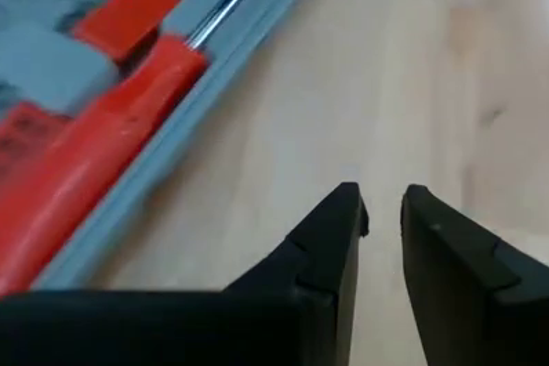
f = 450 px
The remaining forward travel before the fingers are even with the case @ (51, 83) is 3.5cm.
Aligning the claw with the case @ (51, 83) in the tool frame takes 9.9cm to the left and 2.2cm up.
